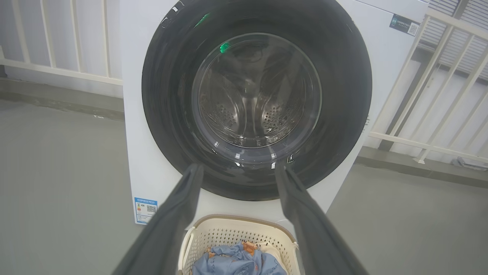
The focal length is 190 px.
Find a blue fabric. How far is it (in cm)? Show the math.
Location: (241, 264)
Edges: (198, 259), (275, 259)
Apparent size = 275 - 198 = 77 px
True size: about 20.6 cm
Depth = focal length * true size / apparent size = 190 * 20.6 / 77 = 50.8 cm
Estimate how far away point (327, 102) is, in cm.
41.6
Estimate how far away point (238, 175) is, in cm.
48.6
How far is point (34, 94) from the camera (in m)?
1.193
